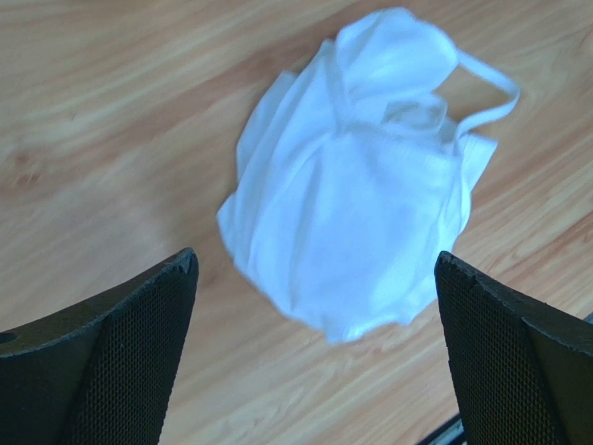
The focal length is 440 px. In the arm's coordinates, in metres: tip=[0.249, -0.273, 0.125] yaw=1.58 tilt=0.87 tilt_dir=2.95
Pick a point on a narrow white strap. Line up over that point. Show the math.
Narrow white strap: at (479, 68)
Going straight down, the gripper lands at: (282, 241)
Gap right in the picture ≈ 0.135 m
Gap up in the picture ≈ 0.108 m
Picture right, in the arm's axes = (cos(yaw), sin(yaw)) = (cos(1.58), sin(1.58)) = (-0.009, 1.000)
Picture up, in the arm's axes = (-sin(yaw), cos(yaw)) = (-1.000, -0.009)
Move = gap right × picture right + gap up × picture up = 0.135 × (-0.009, 1.000) + 0.108 × (-1.000, -0.009) = (-0.109, 0.134) m
New position = tip + move = (0.249, -0.273) + (-0.109, 0.134) = (0.140, -0.139) m
Length of the move = √((-0.109)² + 0.134²) = 0.173 m
Lined up to begin with (within 0.02 m)? 0.173 ≥ 0.02, so no
